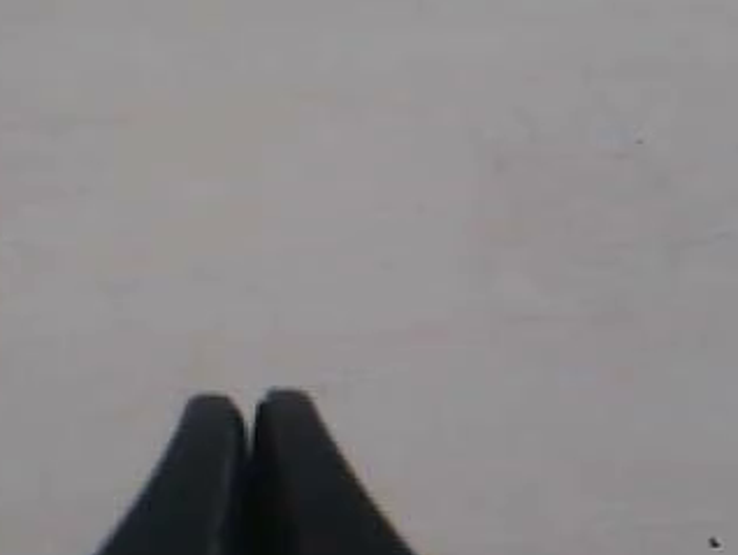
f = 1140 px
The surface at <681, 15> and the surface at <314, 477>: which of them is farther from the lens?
surface at <681, 15>
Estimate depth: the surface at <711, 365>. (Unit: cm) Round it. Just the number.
35
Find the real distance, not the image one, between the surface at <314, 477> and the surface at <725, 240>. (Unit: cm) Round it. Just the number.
32
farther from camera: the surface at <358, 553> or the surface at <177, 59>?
surface at <177, 59>
